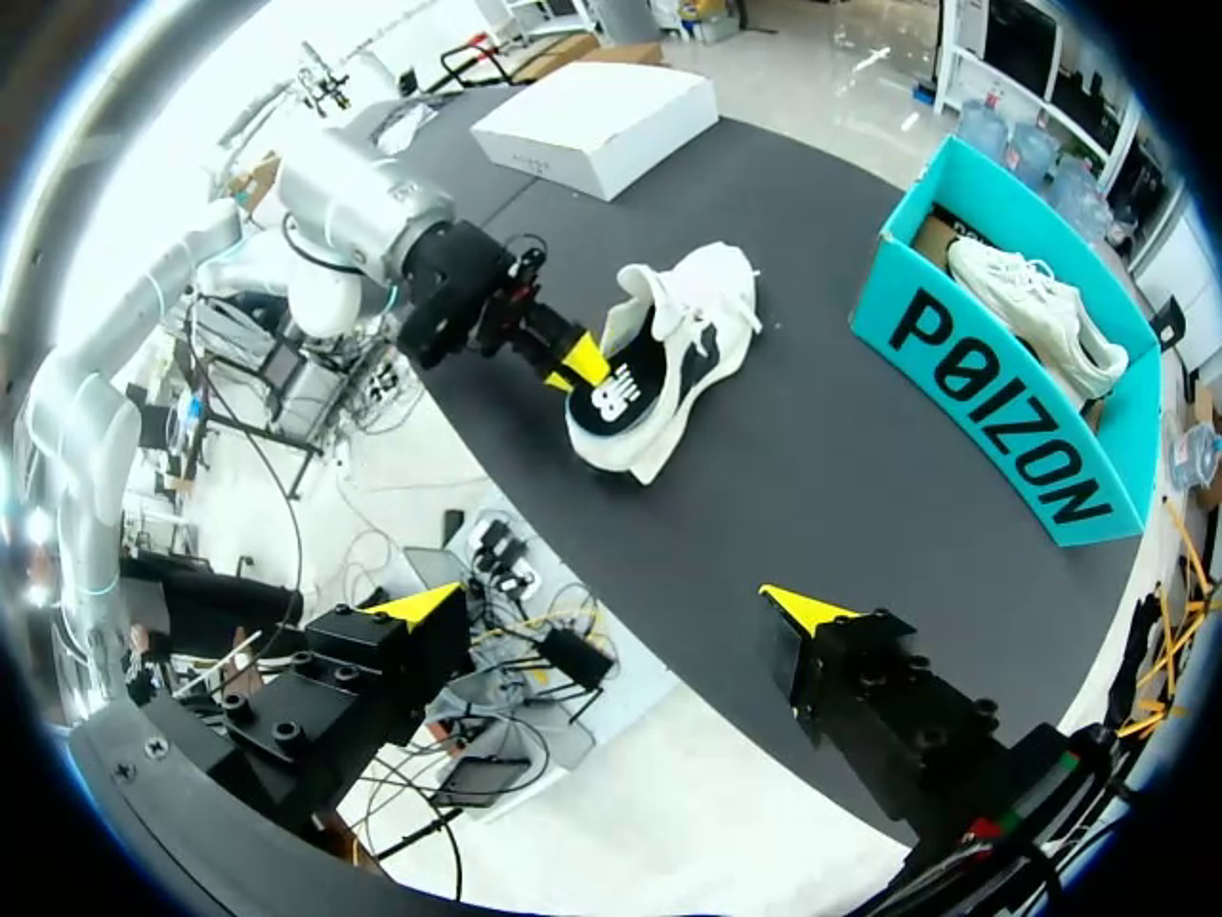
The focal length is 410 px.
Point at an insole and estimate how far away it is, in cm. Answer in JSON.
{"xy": [608, 409], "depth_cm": 33.5}
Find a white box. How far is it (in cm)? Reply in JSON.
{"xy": [592, 125], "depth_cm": 46.2}
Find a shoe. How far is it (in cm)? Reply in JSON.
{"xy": [676, 339], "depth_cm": 33.5}
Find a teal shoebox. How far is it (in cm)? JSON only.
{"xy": [951, 367], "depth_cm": 28.0}
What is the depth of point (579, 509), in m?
0.43
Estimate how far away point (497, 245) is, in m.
0.28
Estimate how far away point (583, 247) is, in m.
0.52
